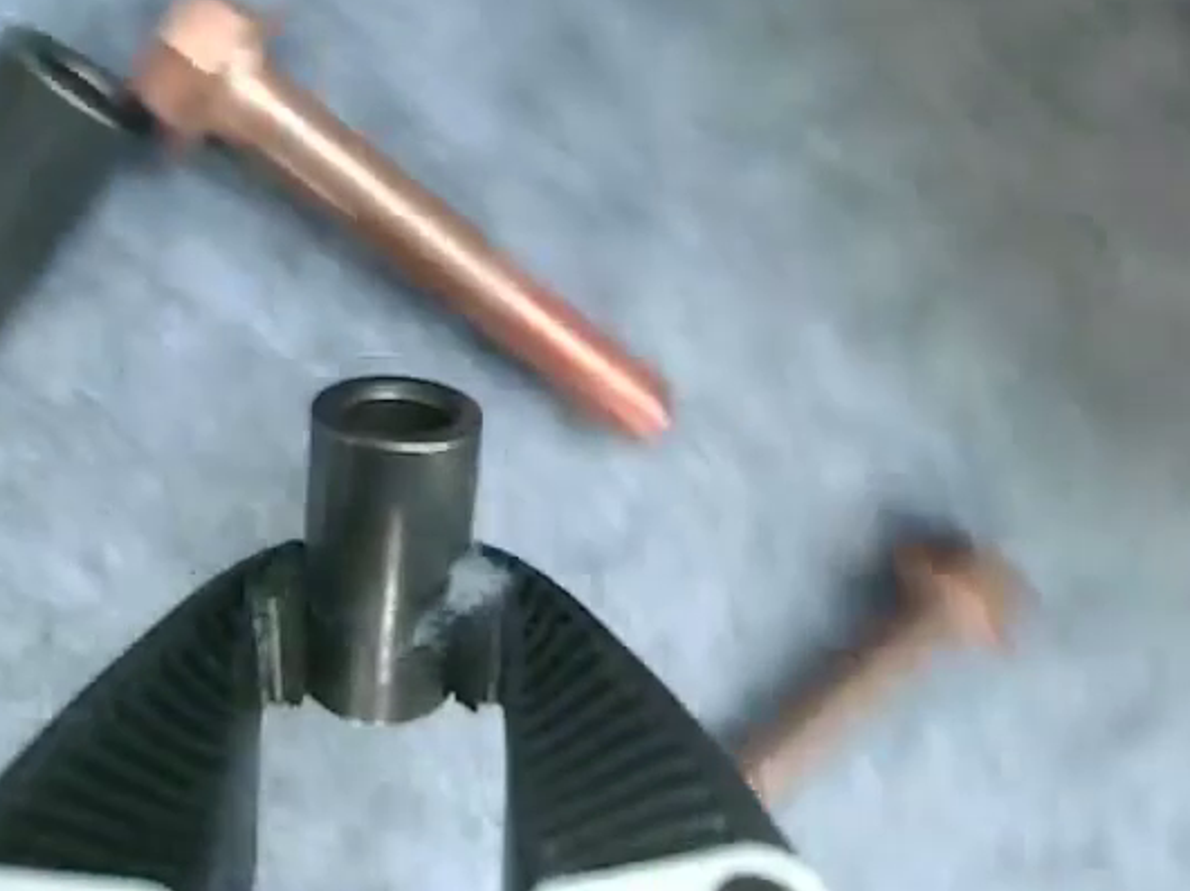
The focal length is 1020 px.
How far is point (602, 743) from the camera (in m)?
0.093
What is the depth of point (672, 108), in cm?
12.5
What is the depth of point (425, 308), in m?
0.133
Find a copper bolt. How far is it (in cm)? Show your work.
Position in the image: (205, 79)
Edge pixels: (161, 27), (584, 410)
Apparent size = sqrt((584 - 161)^2 + (410 - 27)^2) = 571 px
Actual size: about 7.0 cm
Depth = focal length * actual size / apparent size = 1020 * 7.0 / 571 = 12.5 cm
